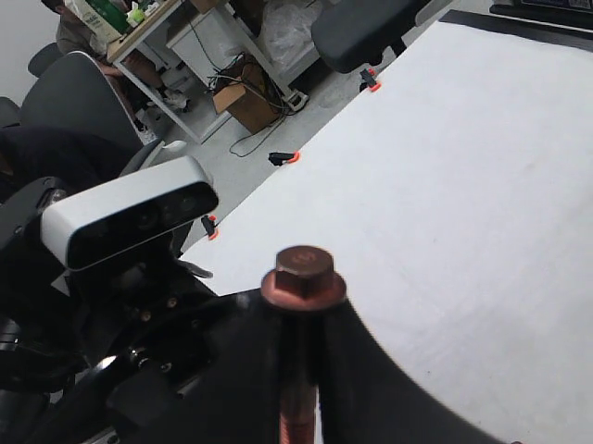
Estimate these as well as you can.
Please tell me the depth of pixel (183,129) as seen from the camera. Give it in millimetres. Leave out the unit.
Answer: 2980
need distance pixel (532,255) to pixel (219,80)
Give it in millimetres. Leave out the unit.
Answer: 2380
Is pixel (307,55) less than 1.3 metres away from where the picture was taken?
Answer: No
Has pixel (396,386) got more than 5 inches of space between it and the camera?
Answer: No
